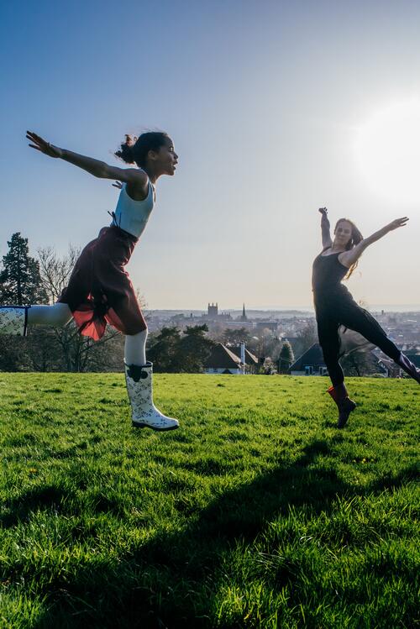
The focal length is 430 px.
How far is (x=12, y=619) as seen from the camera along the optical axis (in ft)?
5.64

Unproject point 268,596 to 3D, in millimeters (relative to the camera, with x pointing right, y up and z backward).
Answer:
(256, -1239, -1876)

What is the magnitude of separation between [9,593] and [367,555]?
174cm

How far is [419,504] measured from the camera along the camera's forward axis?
2883 millimetres

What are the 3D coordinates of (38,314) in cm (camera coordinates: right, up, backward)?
(-150, 0, -374)

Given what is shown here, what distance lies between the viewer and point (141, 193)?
11.8 feet

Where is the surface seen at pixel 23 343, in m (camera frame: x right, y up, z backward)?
(-15.55, -2.46, -35.72)

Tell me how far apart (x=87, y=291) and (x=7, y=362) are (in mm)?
35051

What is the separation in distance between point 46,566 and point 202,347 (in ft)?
127

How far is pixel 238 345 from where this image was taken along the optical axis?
79062 mm

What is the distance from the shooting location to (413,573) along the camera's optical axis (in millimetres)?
2070

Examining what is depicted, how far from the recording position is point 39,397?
898cm

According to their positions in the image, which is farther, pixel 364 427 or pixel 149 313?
pixel 149 313

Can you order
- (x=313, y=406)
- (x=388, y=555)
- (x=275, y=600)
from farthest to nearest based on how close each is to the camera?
1. (x=313, y=406)
2. (x=388, y=555)
3. (x=275, y=600)

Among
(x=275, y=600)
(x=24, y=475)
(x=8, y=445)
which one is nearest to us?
(x=275, y=600)

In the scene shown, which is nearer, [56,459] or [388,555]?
[388,555]

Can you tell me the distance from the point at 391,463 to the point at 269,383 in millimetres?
11827

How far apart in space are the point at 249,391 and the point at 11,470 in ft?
29.1

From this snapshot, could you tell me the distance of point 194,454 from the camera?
421 centimetres

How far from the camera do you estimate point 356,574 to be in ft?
6.70

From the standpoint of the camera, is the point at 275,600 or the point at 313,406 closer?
the point at 275,600

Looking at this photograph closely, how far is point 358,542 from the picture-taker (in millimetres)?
2400

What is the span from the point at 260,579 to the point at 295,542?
1.26 feet
